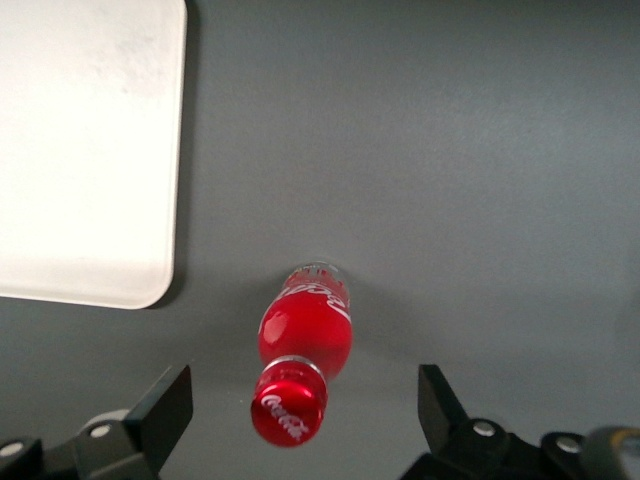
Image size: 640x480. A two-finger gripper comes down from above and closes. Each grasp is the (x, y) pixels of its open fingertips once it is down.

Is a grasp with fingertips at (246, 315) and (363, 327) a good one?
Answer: No

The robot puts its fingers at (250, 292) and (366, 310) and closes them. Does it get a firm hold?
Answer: No

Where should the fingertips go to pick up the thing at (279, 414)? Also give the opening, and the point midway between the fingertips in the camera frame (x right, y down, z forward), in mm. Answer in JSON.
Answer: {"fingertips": [[237, 363], [350, 384]], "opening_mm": 50, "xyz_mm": [-13, 58, 167]}

